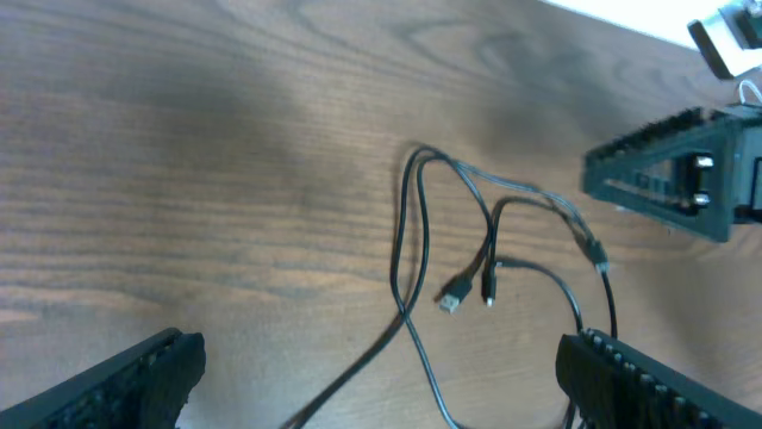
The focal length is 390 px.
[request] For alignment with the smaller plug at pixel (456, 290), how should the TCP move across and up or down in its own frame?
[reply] right: 6.2 cm, down: 12.8 cm
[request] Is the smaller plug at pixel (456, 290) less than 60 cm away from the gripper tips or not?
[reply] yes
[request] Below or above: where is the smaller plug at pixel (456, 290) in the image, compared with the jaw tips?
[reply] above
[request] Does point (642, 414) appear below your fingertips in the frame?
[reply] yes
